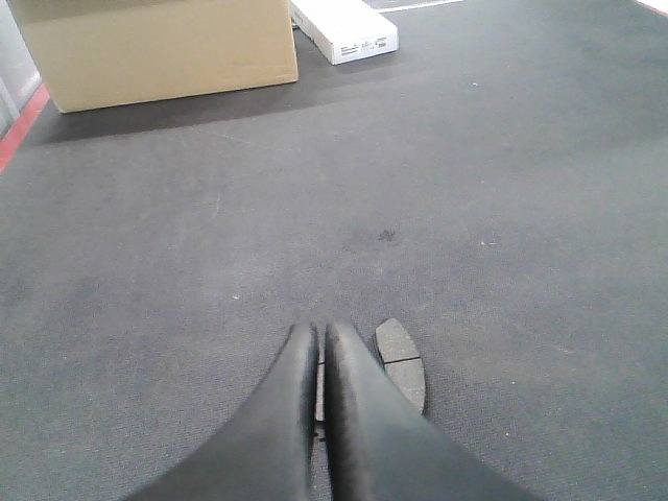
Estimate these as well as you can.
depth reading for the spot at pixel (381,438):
2.9 in.
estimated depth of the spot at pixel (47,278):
23.7 in.
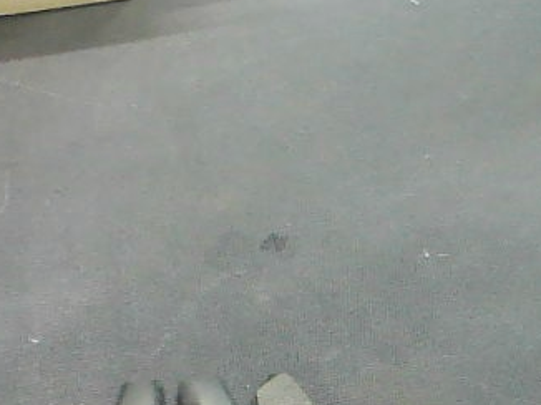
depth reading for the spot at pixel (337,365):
19.8 in.
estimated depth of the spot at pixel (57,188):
26.2 in.
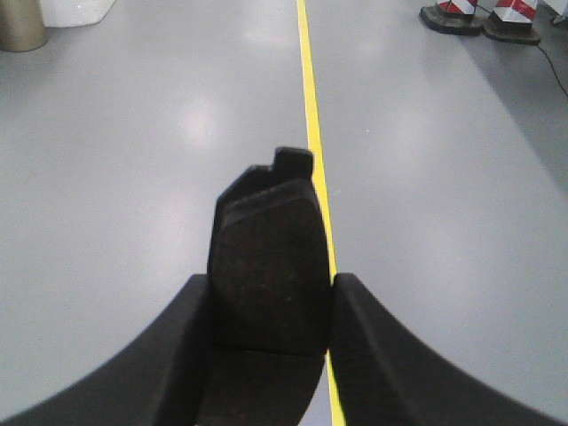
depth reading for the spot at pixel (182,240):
54.9 in.
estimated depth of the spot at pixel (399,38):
107.3 in.
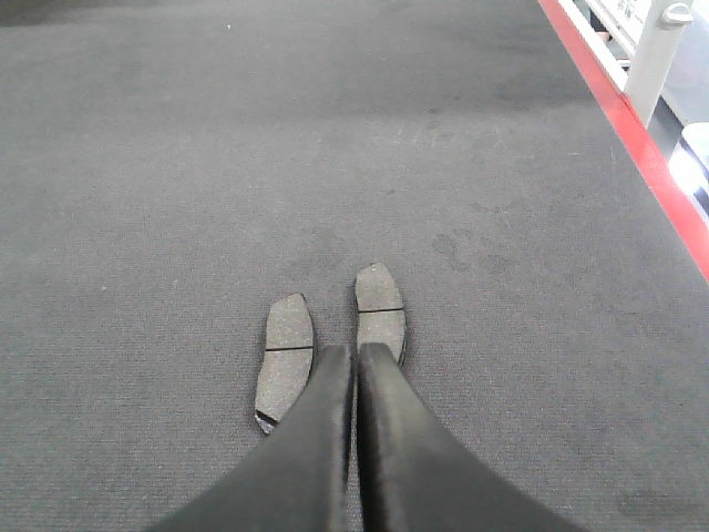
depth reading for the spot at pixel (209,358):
14.9 in.
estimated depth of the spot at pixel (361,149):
21.8 in.
